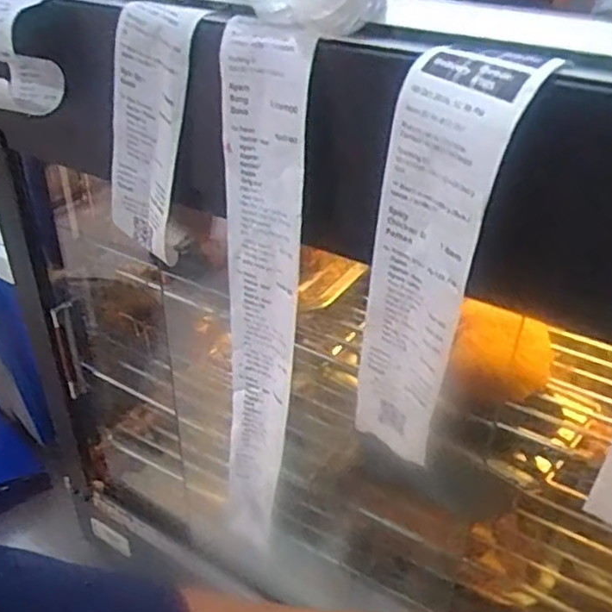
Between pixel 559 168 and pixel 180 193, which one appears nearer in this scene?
pixel 559 168

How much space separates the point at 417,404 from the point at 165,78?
0.773ft

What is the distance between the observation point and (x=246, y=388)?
17.19 inches

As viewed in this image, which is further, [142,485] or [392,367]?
[142,485]

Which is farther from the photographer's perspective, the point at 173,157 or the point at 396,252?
the point at 173,157

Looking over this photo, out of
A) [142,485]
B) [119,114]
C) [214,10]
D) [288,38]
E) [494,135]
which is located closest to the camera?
[494,135]

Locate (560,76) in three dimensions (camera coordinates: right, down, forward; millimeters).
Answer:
(102, -92, 268)

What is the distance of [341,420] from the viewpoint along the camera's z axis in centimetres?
56.4

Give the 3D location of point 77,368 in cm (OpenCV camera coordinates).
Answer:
(-22.0, 6.0, 62.4)

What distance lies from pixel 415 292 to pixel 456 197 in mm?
63

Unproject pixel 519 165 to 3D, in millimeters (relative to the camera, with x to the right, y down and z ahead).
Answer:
(91, -59, 283)

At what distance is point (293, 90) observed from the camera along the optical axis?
1.085ft

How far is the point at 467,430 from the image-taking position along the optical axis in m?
0.432

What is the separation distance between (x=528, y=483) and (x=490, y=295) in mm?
153

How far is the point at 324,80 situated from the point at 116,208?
7.33 inches

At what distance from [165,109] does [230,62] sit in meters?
0.061

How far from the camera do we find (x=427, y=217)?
31.4 cm

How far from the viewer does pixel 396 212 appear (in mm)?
325

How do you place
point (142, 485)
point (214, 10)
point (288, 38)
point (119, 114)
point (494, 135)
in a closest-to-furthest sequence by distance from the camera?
1. point (494, 135)
2. point (288, 38)
3. point (214, 10)
4. point (119, 114)
5. point (142, 485)

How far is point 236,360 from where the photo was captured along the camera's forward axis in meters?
0.433

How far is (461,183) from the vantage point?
0.290 meters

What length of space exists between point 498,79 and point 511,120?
0.020 m

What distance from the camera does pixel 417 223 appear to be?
1.051 ft
